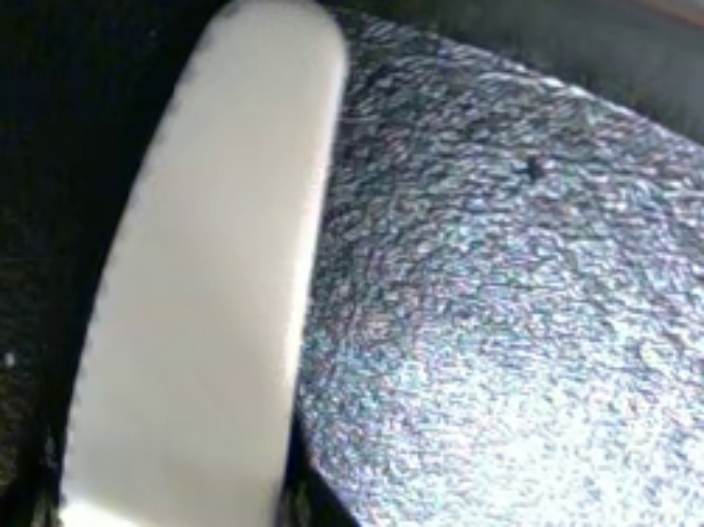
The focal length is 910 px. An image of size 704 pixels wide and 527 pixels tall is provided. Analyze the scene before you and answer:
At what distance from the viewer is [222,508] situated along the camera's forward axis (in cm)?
9.1

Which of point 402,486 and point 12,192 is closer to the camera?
point 12,192

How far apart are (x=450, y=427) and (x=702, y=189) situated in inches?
1.31

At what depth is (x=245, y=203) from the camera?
0.269 feet

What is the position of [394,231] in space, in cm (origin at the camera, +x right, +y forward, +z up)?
(0.4, 8.9, 0.3)

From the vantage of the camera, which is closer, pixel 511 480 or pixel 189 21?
pixel 189 21

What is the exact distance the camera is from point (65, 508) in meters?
0.09

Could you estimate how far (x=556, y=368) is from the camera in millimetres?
97

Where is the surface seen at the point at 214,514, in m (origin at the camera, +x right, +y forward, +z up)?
(-0.014, 0.092, -0.025)

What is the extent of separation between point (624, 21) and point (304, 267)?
0.114 feet

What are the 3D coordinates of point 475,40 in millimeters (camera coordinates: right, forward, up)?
(10, 82, 20)

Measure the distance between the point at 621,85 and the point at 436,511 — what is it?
0.158 feet

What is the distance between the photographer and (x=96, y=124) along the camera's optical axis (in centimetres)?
8.0

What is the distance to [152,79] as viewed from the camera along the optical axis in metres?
0.08

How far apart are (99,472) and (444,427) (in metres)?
0.04

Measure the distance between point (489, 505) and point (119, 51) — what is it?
6.2cm

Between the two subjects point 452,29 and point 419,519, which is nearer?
point 452,29

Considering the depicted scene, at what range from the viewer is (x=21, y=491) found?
84mm

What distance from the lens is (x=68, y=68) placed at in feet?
0.25

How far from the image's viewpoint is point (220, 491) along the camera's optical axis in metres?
0.09
